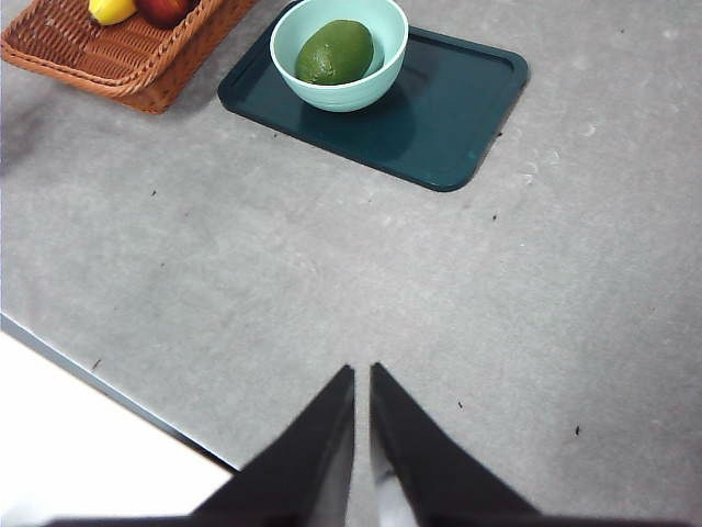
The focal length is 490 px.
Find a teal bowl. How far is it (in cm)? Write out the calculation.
Location: (384, 17)
Edge pixels: (271, 55), (403, 55)
Span in the image = 403 - 271 = 132 px
Real span ≈ 11.0 cm
Distance = focal length * real span / span in the image = 490 * 11.0 / 132 = 40.8 cm
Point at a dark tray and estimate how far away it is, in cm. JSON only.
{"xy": [428, 134], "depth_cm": 43.8}
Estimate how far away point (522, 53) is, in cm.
47.2
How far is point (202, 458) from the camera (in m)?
0.339
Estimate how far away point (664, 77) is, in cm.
43.7
